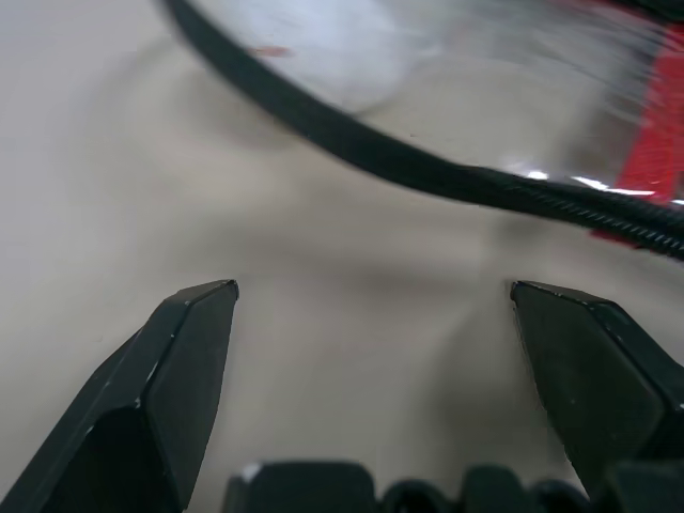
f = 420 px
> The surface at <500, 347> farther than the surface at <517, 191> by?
2.5cm
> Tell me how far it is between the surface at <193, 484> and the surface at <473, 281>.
8.0cm
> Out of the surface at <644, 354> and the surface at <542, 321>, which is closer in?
the surface at <644, 354>
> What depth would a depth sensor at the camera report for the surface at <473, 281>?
11.3cm
